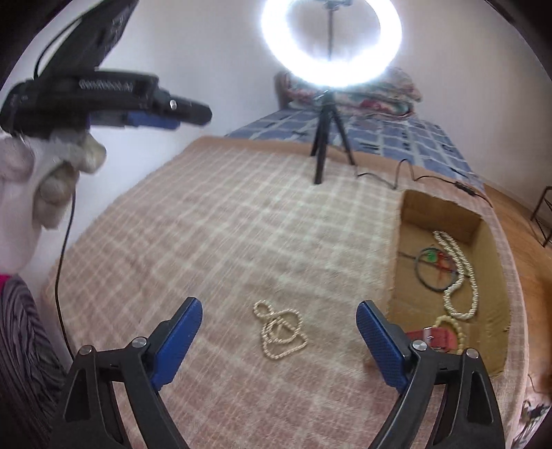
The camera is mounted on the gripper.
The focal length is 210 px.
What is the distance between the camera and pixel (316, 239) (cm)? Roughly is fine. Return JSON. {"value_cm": 31}
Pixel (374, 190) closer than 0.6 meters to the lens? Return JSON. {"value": true}
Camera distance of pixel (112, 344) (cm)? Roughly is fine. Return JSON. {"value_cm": 20}
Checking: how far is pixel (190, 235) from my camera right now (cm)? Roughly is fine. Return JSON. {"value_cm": 34}
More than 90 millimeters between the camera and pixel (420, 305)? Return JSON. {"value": true}
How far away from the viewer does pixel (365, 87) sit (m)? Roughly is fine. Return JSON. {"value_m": 0.80}
